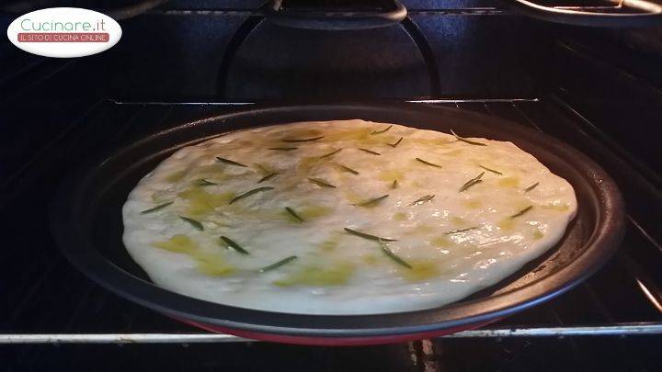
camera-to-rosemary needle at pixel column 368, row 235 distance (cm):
56.6
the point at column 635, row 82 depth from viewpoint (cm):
65.9
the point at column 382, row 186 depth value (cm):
62.6
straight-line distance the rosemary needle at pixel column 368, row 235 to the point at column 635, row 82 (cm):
22.1
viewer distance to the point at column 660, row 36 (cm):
63.2
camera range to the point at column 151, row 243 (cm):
56.5
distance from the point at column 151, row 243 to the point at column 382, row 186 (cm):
14.9
